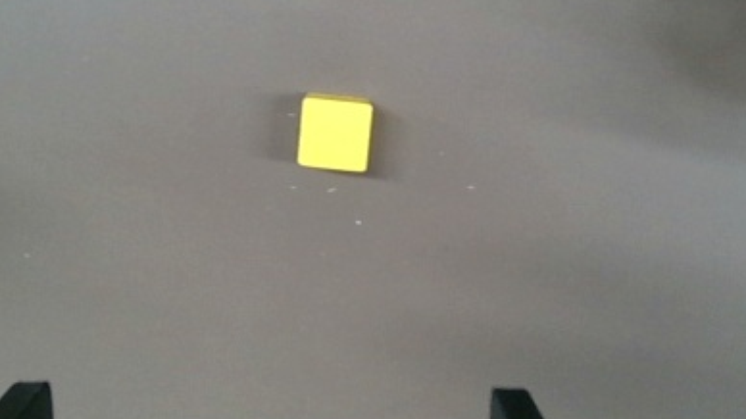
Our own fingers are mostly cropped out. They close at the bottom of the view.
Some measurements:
In the wrist camera view, aligning the jaws with the yellow block located at x=333, y=143 takes a move of 1.9 centimetres right and 1.0 centimetres up.
